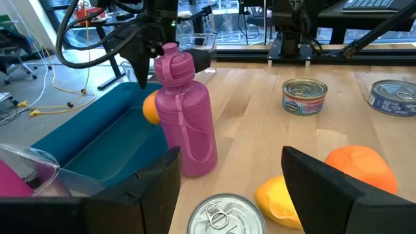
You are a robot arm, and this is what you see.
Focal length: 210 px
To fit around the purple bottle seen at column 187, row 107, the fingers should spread 0.069 m.
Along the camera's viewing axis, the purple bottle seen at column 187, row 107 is 0.255 m out.
